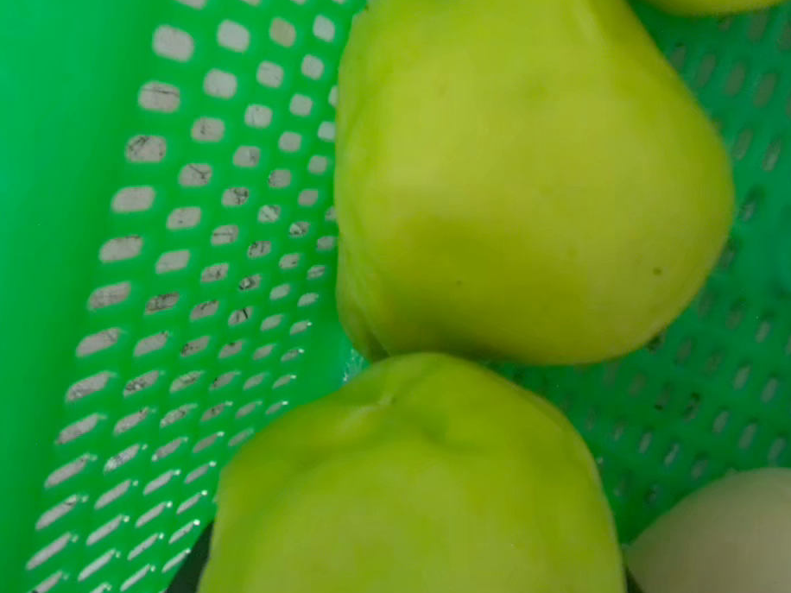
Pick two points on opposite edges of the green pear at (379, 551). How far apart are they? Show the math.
Physical span ≈ 4.8 cm
Opposite edges: (211, 551), (620, 551)
Span in pixels = 620 - 211 = 409 px
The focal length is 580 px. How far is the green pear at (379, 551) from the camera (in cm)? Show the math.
Depth = focal length × physical span / span in pixels = 580 × 4.8 / 409 = 6.8 cm
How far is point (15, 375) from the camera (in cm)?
8.0
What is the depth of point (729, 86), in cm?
13.0
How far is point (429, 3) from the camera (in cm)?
8.7
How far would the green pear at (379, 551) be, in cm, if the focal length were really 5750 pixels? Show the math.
Depth = focal length × physical span / span in pixels = 5750 × 4.8 / 409 = 67.5 cm
